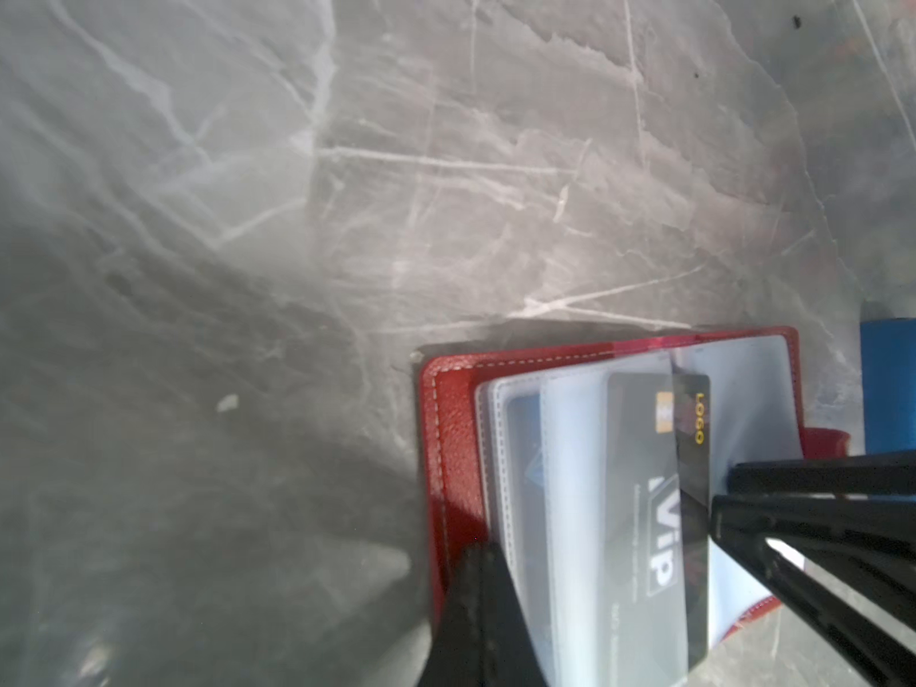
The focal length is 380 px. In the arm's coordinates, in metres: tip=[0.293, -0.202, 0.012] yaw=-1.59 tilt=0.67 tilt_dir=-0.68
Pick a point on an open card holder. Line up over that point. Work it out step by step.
Open card holder: at (456, 453)
Spot straight below the gripper: (483, 567)
Error right in the picture ≈ -0.009 m
Error up in the picture ≈ 0.028 m
Picture right, in the arm's axes = (cos(yaw), sin(yaw)) = (cos(-1.59), sin(-1.59)) = (-0.019, -1.000)
Picture up, in the arm's axes = (-sin(yaw), cos(yaw)) = (1.000, -0.019)
Move = error right · picture right + error up · picture up = -0.009 · (-0.019, -1.000) + 0.028 · (1.000, -0.019) = (0.028, 0.008) m
Target = tip + move = (0.293, -0.202) + (0.028, 0.008) = (0.321, -0.194) m
Distance to move = √(0.028² + 0.008²) = 0.029 m
Lined up before the move (within 0.02 m)? 0.029 ≥ 0.02, so no
